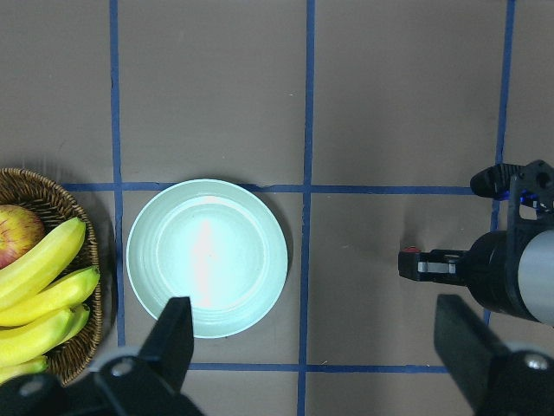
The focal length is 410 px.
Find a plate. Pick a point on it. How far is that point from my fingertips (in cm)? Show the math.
Where the fingertips would meet: at (313, 305), depth ~ 15.9 cm
Plate: at (206, 242), depth ~ 51.4 cm
Ahead = object depth - fingertip depth = 51.4 - 15.9 = 35.5 cm
Right of the fingertips ~ -11.0 cm
Down from the fingertips ~ 0.6 cm
Straight-line distance = sqrt(ahead**2 + right**2 + down**2) = sqrt(35.5**2 + (-11.0)**2 + 0.6**2) = 37.2 cm
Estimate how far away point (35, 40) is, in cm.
49.5
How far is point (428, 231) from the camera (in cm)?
51.6
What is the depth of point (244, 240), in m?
0.512
